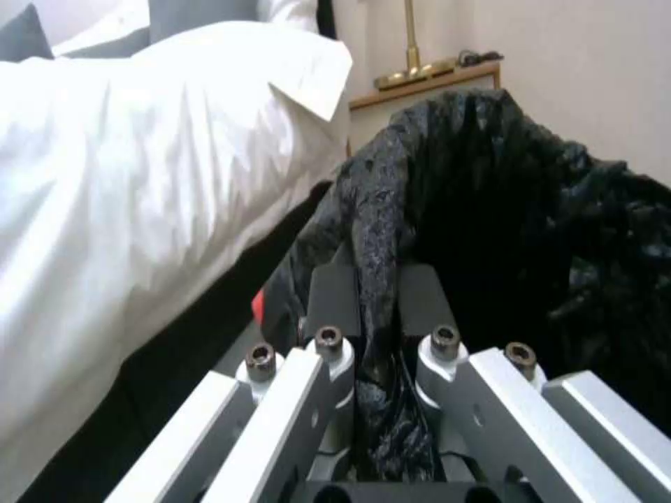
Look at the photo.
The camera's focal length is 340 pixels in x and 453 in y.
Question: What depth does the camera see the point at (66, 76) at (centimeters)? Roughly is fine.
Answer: Around 36 centimeters

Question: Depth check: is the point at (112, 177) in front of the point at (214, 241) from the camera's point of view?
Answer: Yes

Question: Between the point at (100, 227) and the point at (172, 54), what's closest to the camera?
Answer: The point at (100, 227)

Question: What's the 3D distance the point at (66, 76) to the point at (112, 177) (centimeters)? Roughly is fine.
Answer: Around 10 centimeters

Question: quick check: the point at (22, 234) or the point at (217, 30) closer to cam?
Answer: The point at (22, 234)

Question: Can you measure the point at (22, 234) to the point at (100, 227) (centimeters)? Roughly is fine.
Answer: Around 6 centimeters

